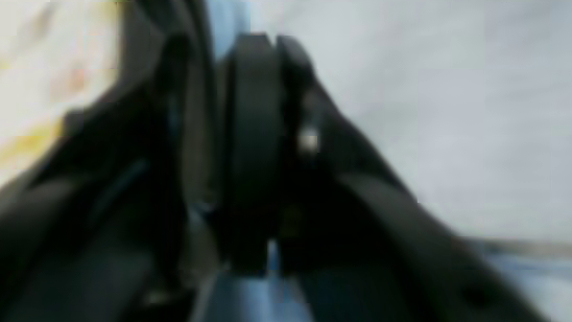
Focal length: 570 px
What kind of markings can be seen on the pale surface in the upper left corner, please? Blurry yellowish patches
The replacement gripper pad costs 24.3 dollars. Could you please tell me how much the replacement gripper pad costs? 24.3 dollars
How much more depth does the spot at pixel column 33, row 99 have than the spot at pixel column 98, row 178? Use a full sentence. Depth-wise, the spot at pixel column 33, row 99 exceeds the spot at pixel column 98, row 178 by 4.0 inches.
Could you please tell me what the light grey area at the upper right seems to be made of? Possibly fabric, but it's too blurry to be sure
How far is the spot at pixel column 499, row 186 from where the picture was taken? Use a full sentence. Measured from the camera, the spot at pixel column 499, row 186 is 6.6 inches away.
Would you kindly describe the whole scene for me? This is a very blurry close-up dominated by dark, black shapes in the middle and lower part of the view. A pale grey area fills the upper right, a whitish area with yellow patches is at the upper left, and there are bits of blue along the bottom and near the top. The individual objects are too blurred to identify with confidence.
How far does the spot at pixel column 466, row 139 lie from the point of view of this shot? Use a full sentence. The depth of the spot at pixel column 466, row 139 is 6.7 inches.
